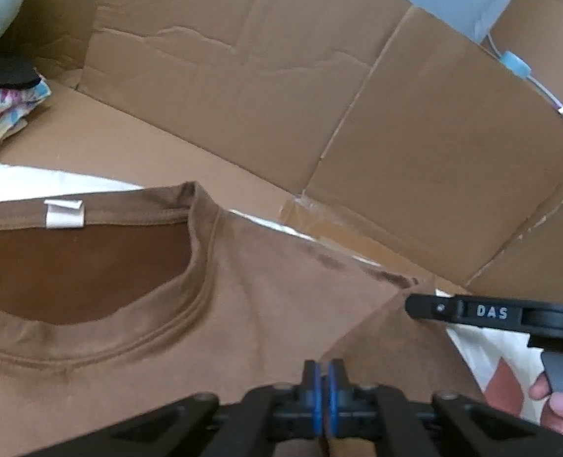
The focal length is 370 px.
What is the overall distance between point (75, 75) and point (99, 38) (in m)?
0.06

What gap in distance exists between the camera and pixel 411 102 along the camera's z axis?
28.7 centimetres

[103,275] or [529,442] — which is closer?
[529,442]

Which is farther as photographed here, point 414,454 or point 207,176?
point 207,176

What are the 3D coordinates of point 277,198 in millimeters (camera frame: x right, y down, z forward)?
(-5, -30, 354)

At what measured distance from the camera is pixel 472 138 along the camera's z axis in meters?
0.28

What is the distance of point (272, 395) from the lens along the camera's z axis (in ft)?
0.30

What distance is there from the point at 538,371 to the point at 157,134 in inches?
18.61

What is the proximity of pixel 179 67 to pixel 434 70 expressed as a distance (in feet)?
0.78

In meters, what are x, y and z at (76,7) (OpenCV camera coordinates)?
(-0.232, -0.252, 0.296)

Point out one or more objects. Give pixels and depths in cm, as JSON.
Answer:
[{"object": "brown t-shirt", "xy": [273, 290], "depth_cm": 22.8}]

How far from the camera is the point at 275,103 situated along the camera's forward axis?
324mm

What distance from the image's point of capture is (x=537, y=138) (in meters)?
0.26

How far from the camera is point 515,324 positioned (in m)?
0.17

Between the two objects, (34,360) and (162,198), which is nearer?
(34,360)

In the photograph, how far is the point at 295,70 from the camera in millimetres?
302

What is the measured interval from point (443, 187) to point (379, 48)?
143mm

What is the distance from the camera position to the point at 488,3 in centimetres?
26.4
